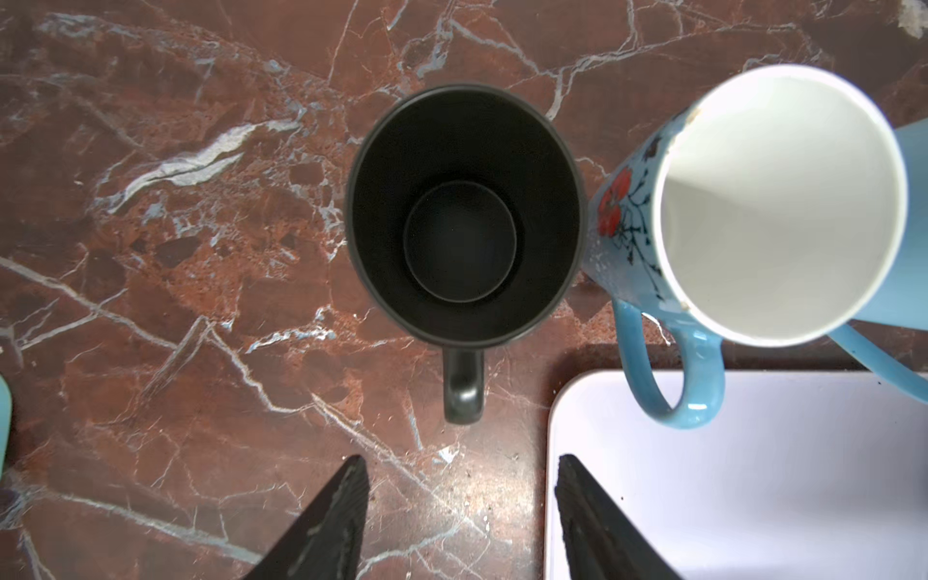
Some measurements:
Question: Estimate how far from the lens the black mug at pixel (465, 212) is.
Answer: around 20cm

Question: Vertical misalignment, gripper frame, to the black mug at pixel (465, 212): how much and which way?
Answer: up by 4cm

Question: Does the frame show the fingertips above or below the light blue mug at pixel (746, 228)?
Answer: below

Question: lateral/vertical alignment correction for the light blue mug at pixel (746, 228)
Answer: right by 13cm; up by 5cm

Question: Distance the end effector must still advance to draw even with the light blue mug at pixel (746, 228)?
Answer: around 8cm

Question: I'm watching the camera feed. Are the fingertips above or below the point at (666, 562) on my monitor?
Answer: above

